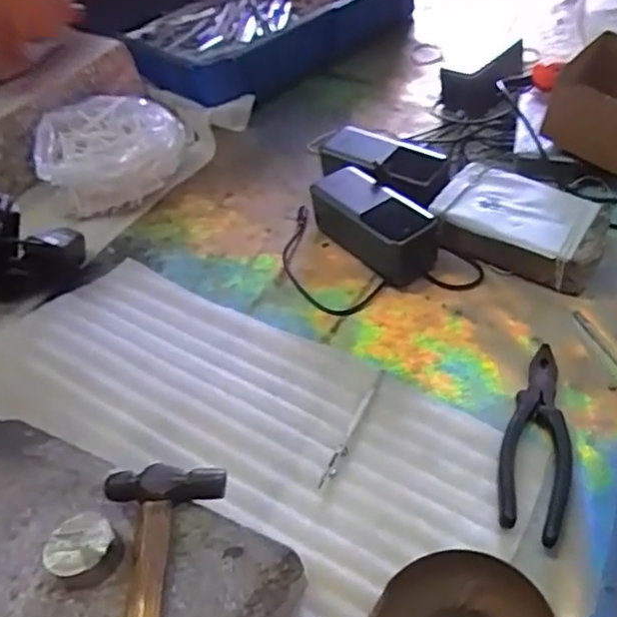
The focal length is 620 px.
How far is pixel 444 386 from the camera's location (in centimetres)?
48.8

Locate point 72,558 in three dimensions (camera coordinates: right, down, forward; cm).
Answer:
(-12.0, 13.4, 36.6)

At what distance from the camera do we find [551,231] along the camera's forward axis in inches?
21.01

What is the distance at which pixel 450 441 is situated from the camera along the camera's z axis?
45.4 centimetres

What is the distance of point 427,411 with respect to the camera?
1.560 ft

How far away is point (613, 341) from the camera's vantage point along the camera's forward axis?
1.615 ft

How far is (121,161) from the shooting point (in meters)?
0.67

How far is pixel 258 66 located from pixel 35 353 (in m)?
0.45

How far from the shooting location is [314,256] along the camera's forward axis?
625mm

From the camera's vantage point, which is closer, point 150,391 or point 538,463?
point 538,463

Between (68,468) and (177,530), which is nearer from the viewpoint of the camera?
(177,530)

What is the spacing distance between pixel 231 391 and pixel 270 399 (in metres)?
0.03

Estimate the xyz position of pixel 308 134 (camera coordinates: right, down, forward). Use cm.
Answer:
(0.6, -21.1, 78.0)

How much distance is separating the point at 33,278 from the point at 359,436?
345mm

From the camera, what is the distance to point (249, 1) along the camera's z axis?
1.03 meters

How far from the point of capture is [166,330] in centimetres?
57.4

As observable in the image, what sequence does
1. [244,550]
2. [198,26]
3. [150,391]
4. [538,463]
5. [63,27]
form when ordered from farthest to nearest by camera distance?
[198,26]
[63,27]
[150,391]
[538,463]
[244,550]

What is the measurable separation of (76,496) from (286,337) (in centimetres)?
20.1

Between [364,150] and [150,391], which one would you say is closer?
[150,391]

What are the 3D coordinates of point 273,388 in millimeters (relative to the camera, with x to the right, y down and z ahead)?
(-24, 65, 515)

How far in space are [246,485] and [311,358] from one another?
0.12 metres

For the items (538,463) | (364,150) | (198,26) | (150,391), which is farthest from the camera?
(198,26)

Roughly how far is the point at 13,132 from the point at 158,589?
1.803 feet
